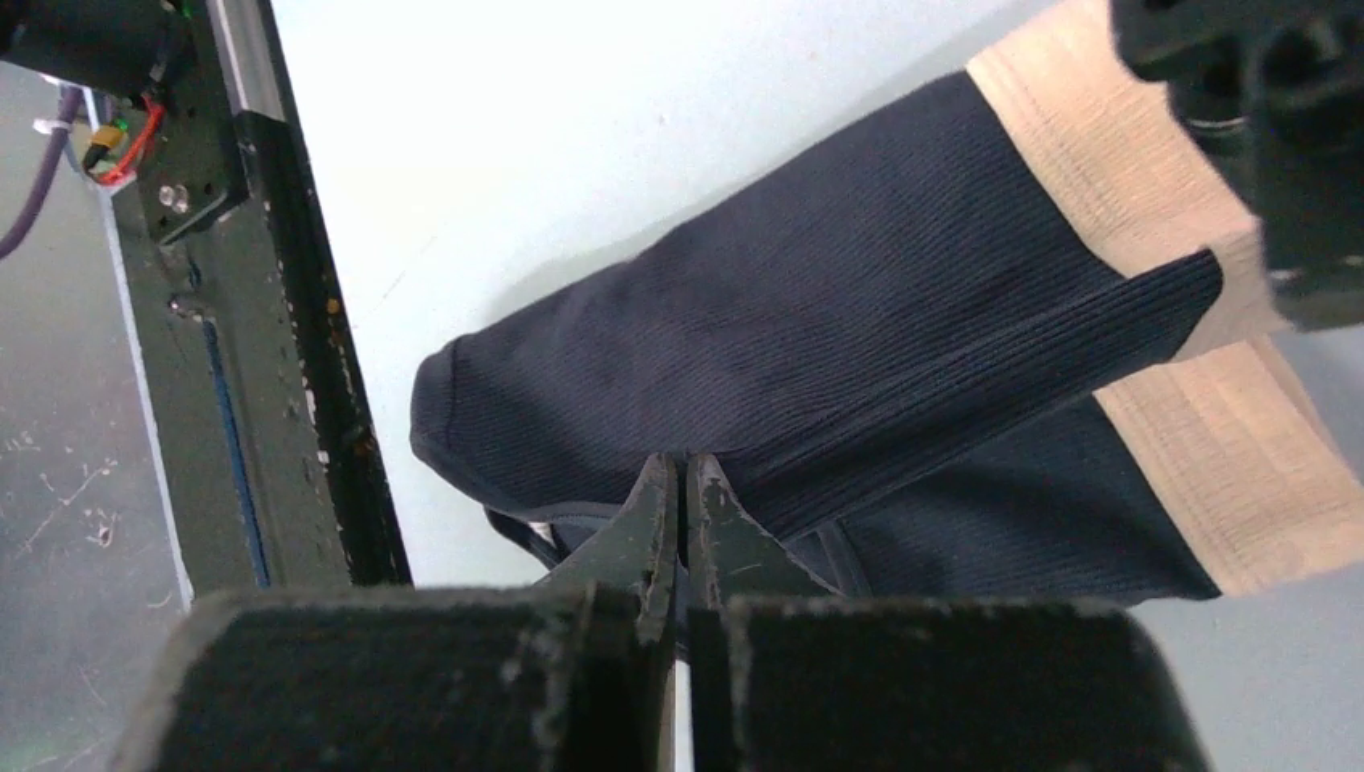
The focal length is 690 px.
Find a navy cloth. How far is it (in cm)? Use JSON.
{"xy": [864, 336], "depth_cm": 18.2}
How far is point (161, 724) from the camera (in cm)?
3.1
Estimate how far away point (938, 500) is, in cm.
19.5
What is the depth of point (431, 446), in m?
0.234
